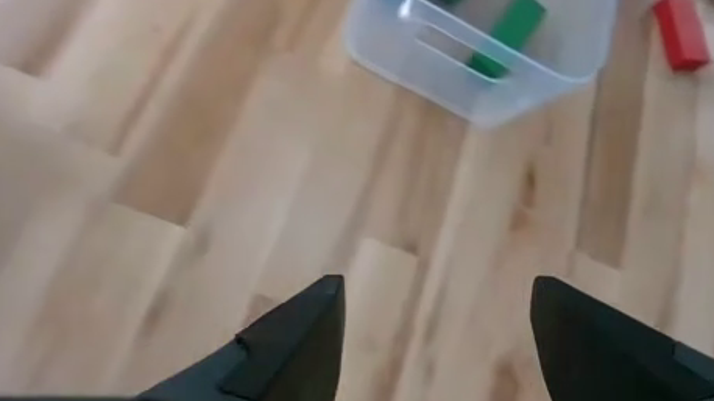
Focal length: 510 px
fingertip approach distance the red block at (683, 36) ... 33.0 cm
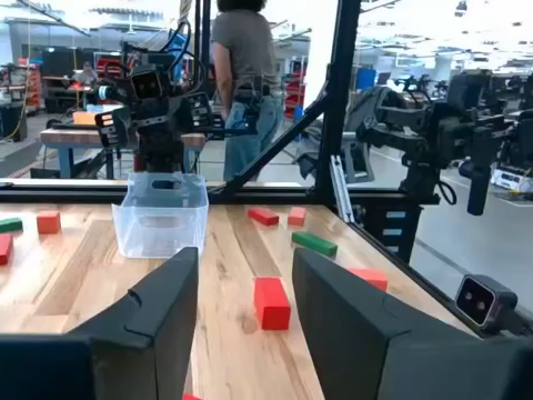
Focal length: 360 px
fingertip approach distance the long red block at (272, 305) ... 22.4 cm
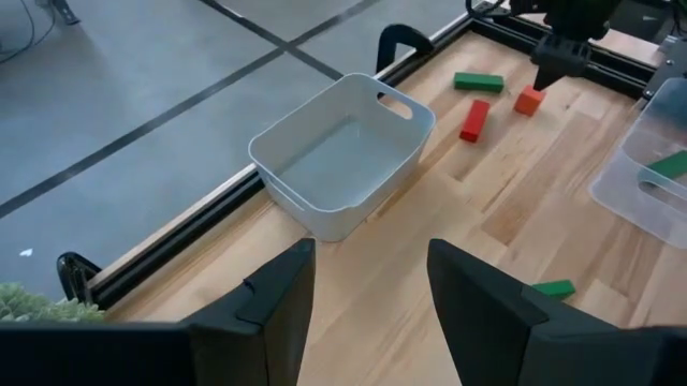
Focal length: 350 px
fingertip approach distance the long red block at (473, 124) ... 40.3 cm
